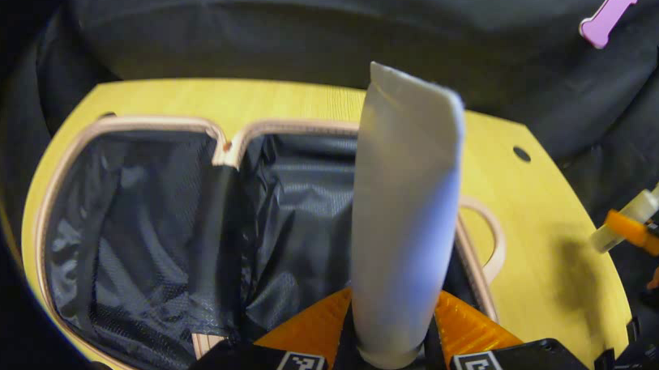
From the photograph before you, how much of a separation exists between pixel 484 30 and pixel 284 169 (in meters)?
0.425

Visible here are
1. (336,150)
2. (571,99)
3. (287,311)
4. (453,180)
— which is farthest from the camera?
(571,99)

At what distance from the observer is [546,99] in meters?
0.431

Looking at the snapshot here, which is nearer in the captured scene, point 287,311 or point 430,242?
point 430,242

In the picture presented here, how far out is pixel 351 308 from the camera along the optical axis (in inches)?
4.58

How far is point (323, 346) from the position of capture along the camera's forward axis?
82mm

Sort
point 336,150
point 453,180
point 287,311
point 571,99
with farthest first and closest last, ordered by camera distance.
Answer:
1. point 571,99
2. point 336,150
3. point 287,311
4. point 453,180

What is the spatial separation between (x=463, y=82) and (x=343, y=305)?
19.61 inches

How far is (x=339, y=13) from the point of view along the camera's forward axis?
1.013ft

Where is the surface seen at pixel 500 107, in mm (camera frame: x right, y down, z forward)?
(383, -208, 468)

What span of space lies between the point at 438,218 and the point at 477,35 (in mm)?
460

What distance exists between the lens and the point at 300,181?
0.296 metres

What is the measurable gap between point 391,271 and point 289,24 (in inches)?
15.90

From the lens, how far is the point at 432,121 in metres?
0.060

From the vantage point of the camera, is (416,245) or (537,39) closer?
(416,245)

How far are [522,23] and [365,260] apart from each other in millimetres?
530

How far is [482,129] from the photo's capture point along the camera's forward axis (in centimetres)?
46.4

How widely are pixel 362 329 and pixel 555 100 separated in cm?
71.5

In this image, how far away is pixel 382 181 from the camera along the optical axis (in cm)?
7.3

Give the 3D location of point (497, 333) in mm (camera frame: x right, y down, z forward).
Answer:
(64, 73, 73)

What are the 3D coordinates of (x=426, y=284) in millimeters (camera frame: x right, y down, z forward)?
(31, 39, 77)

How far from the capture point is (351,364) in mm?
78

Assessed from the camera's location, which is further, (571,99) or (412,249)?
(571,99)
